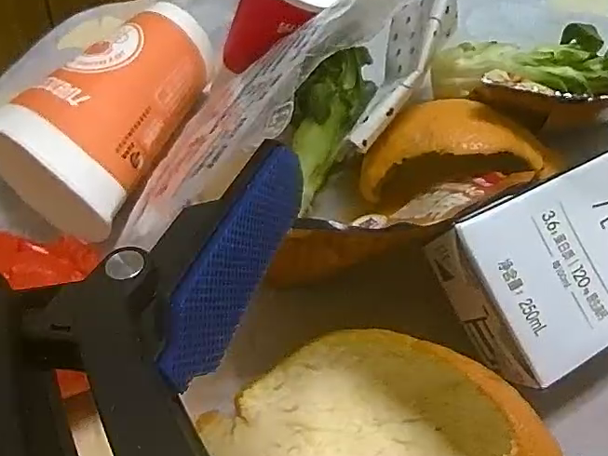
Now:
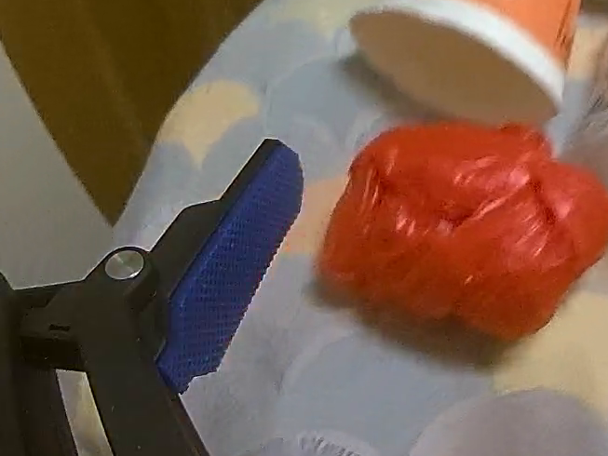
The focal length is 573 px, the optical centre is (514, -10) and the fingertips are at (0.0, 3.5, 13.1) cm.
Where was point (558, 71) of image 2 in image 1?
[112, 182]
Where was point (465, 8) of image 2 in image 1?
[29, 119]
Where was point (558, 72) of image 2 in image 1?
[112, 182]
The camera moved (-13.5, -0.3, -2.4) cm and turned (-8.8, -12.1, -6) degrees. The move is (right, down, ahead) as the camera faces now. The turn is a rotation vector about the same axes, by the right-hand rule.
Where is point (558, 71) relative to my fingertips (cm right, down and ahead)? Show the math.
In image 1: (112, 182)
Lens distortion: too large to triangulate
Depth ≈ 22.7 cm
Right of the camera = (x − centre x) × depth ÷ focal length = (558 − 514) × 22.7 ÷ 573 = 1.7 cm
Down from the camera = (y − centre y) × depth ÷ focal length = (71 − (-10)) × 22.7 ÷ 573 = 3.2 cm
From the fingertips = (right, down, depth) − fingertips = (1.7, 3.2, 22.7) − (0.0, 3.5, 13.1) = (1.7, -0.3, 9.6) cm
Between the fingers? no
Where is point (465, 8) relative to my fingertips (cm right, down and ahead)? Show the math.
In image 1: (29, 119)
Lens distortion: too large to triangulate
Depth ≈ 22.4 cm
Right of the camera = (x − centre x) × depth ÷ focal length = (465 − 514) × 22.4 ÷ 573 = -1.9 cm
Down from the camera = (y − centre y) × depth ÷ focal length = (8 − (-10)) × 22.4 ÷ 573 = 0.7 cm
From the fingertips = (right, down, depth) − fingertips = (-1.9, 0.7, 22.4) − (0.0, 3.5, 13.1) = (-1.9, -2.8, 9.3) cm
Between the fingers? no
